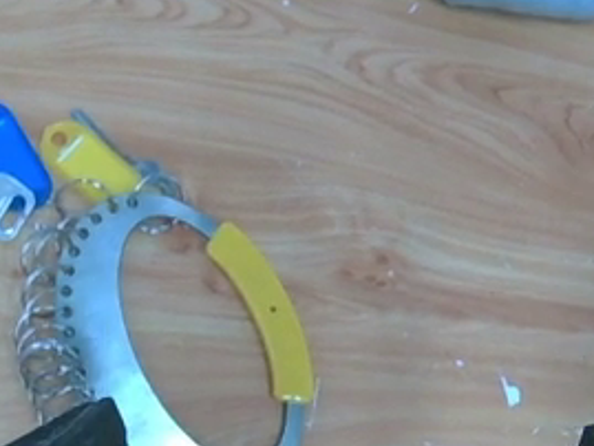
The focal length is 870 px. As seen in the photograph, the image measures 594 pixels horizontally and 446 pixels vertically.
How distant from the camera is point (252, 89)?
1.296ft

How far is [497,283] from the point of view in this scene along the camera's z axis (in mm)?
399

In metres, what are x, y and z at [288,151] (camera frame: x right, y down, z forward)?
(-0.003, -0.031, 0.391)

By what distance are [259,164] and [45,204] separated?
0.091m

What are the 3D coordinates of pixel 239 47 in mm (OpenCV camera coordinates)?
(-25, -77, 400)

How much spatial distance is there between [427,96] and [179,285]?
0.499 feet

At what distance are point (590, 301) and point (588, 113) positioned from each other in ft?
0.325

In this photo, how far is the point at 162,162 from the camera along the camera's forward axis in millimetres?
374

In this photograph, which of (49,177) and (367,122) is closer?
(49,177)

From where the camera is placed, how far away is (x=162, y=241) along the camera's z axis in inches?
14.30

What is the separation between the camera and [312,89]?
403 mm

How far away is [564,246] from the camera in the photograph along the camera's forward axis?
415mm

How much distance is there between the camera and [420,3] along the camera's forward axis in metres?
0.434

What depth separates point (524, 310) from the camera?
0.399 m

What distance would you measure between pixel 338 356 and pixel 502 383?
0.258ft

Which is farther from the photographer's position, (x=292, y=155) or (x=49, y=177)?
(x=292, y=155)

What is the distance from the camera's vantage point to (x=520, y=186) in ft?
1.372

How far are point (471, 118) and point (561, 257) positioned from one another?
80 millimetres

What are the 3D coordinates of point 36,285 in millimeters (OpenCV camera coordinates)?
(-101, 25, 340)
